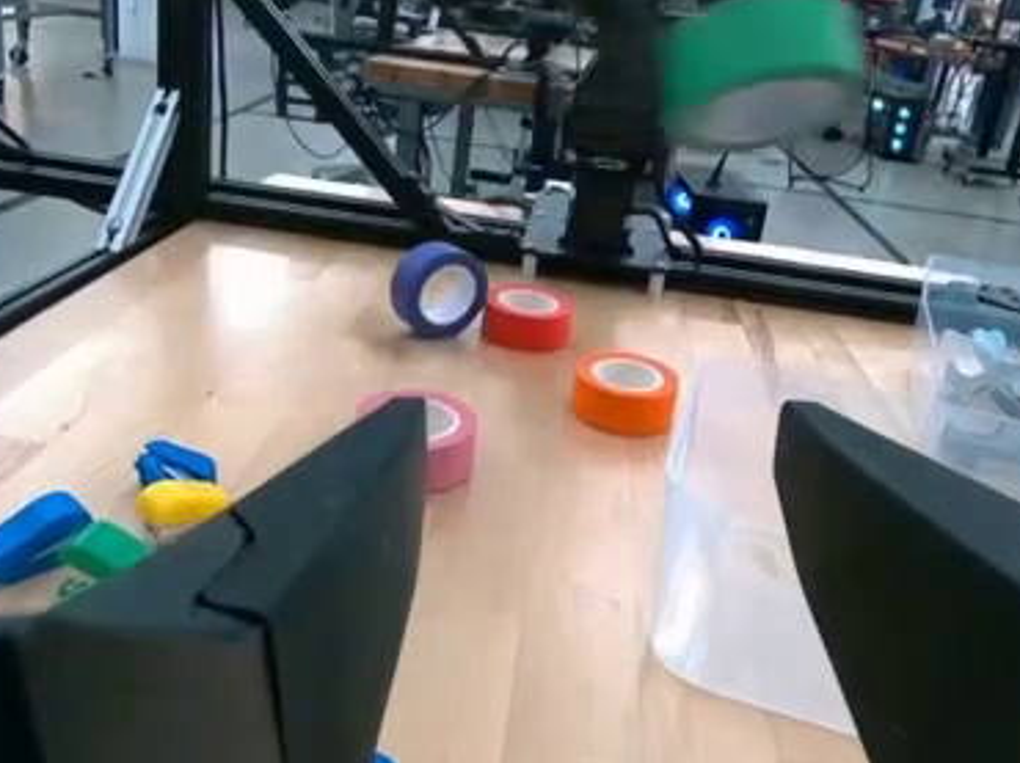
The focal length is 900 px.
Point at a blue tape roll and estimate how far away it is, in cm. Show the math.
Location: (436, 315)
Edge pixels: (392, 290), (486, 290)
Apparent span = 486 - 392 = 94 px
Physical span ≈ 6.1 cm
Depth = focal length · physical span / apparent span = 900 · 6.1 / 94 = 58.4 cm
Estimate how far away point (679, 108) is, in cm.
28.5
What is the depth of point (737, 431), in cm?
53.2
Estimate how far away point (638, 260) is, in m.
0.750
